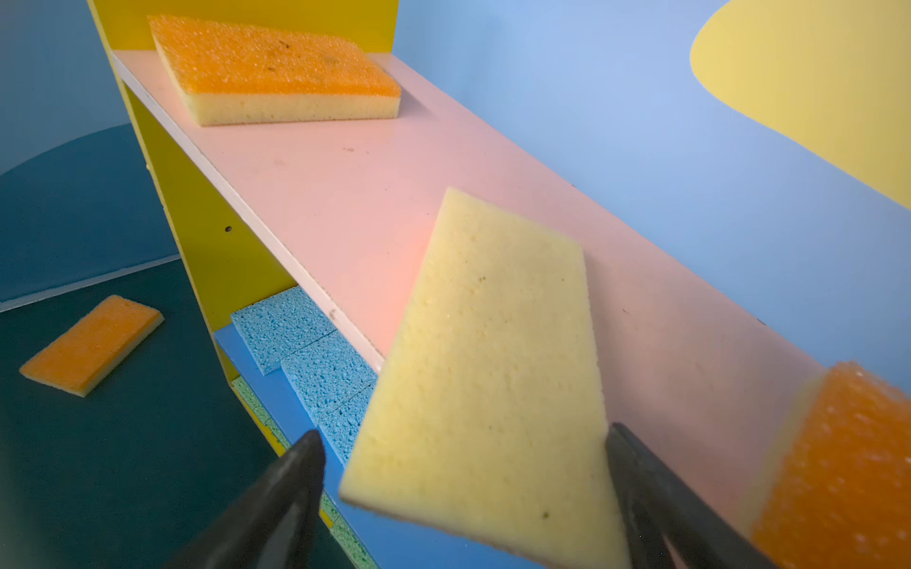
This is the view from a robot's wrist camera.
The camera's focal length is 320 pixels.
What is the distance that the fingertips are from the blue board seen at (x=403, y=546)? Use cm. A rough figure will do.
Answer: 27
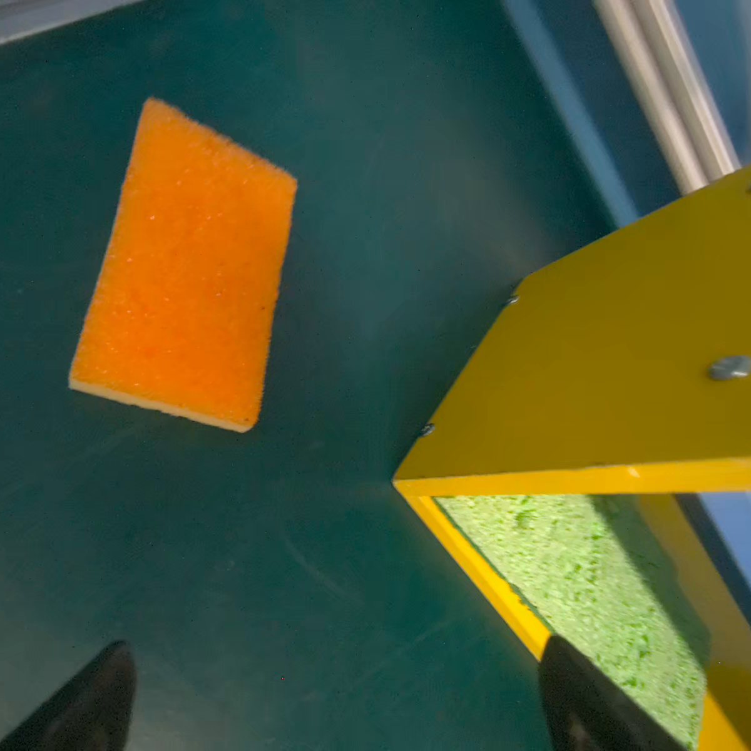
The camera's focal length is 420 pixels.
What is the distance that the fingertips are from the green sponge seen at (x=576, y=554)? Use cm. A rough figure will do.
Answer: 22
